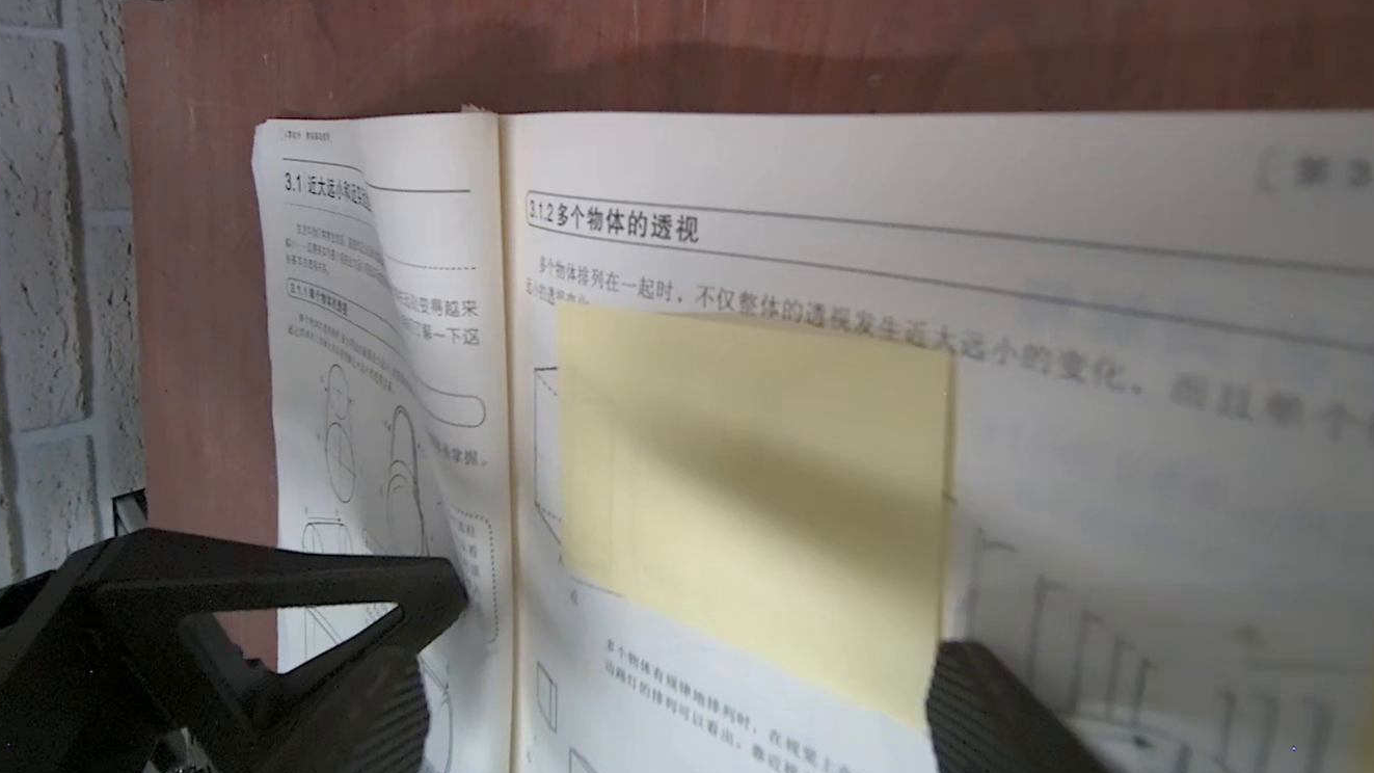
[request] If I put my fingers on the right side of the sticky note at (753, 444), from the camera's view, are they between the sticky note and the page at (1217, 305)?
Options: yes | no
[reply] yes
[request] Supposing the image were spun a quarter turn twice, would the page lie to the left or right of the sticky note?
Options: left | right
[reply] left
